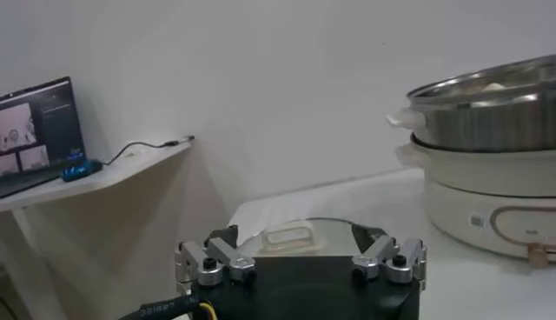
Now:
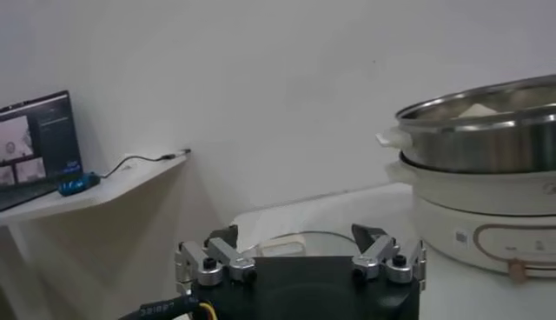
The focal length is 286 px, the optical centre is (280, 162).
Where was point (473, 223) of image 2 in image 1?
[490, 205]
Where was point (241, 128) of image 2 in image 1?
[246, 114]
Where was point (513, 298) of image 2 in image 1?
[534, 284]
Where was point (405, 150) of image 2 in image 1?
[417, 130]
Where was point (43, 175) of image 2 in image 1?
[46, 163]
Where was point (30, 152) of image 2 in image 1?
[34, 140]
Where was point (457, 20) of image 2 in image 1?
out of view
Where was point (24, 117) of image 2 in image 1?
[26, 105]
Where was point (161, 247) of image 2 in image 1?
[165, 235]
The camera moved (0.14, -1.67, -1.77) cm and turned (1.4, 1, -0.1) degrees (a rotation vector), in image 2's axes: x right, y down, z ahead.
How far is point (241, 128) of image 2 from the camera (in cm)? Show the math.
Match in image 1: (246, 114)
Lens distortion: small
Corrected for the turn = (246, 114) rotated by (-1.4, -1, 0.1) degrees = (241, 121)
Disparity in y = 121 − 128 = -7 px, too small to triangulate
Depth ≈ 79.6 cm
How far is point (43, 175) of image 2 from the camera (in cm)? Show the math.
Match in image 1: (46, 163)
Lens distortion: small
Corrected for the turn = (46, 163) rotated by (-1.4, -1, 0.1) degrees = (37, 170)
Disparity in x = 37 − 43 = -6 px, too small to triangulate
Depth ≈ 82.3 cm
